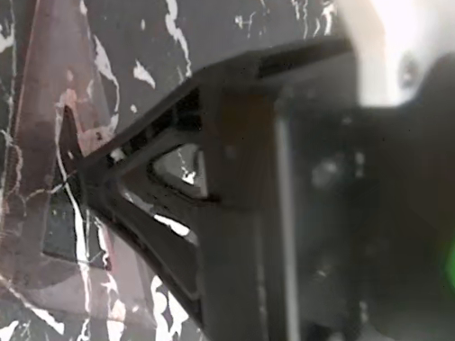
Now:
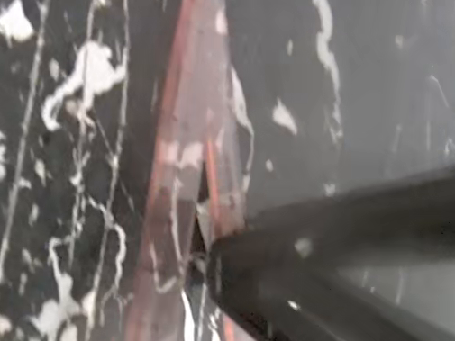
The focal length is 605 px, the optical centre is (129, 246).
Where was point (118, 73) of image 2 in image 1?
[8, 41]
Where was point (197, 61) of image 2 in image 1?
[68, 33]
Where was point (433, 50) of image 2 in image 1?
[272, 27]
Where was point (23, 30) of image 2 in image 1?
out of view
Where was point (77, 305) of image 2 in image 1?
out of view
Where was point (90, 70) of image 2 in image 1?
out of view
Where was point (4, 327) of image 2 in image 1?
out of view
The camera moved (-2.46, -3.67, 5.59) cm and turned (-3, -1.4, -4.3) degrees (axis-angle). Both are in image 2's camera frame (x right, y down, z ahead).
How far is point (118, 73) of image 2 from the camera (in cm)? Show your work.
Same point in image 1: (8, 41)
Lens distortion: small, but non-square pixels can throw off triangulation
Estimated depth ≈ 12.1 cm
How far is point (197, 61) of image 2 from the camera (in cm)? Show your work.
Same point in image 1: (68, 33)
Lens distortion: small, but non-square pixels can throw off triangulation
Estimated depth ≈ 13.4 cm
